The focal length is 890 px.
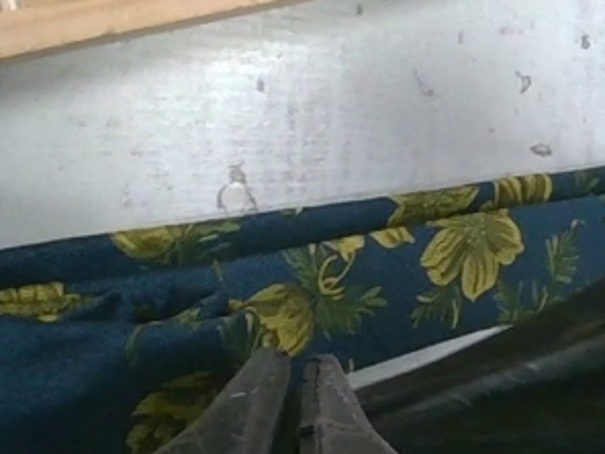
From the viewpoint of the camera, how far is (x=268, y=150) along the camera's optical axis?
22.6 centimetres

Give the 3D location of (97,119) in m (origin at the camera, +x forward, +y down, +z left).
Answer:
(0.197, -0.023, 0.045)

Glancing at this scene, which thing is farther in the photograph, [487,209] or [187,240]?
[487,209]

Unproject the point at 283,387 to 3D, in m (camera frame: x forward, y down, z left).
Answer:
(0.124, 0.023, 0.003)

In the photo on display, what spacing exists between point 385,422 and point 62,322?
0.229 ft

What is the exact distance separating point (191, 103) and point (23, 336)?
0.231 ft

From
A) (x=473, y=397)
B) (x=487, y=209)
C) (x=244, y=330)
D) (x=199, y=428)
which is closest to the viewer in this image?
(x=199, y=428)

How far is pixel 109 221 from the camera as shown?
0.200 meters

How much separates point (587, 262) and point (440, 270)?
6.9cm

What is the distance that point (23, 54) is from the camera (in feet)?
0.448

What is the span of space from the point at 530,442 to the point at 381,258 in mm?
100

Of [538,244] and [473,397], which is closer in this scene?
[473,397]

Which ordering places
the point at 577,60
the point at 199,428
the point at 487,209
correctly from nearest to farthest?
the point at 199,428 < the point at 487,209 < the point at 577,60

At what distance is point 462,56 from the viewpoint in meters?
0.269

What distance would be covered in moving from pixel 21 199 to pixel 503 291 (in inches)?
5.60

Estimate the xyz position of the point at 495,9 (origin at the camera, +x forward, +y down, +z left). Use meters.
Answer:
(0.278, -0.068, -0.061)

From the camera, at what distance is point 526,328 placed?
0.159 meters

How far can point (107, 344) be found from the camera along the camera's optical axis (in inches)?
7.12

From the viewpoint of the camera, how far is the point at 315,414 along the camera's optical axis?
109 millimetres

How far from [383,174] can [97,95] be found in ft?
0.288

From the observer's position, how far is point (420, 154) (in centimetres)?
26.0

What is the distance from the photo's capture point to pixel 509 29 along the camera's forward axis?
11.12 inches

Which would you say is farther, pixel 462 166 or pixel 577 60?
pixel 577 60
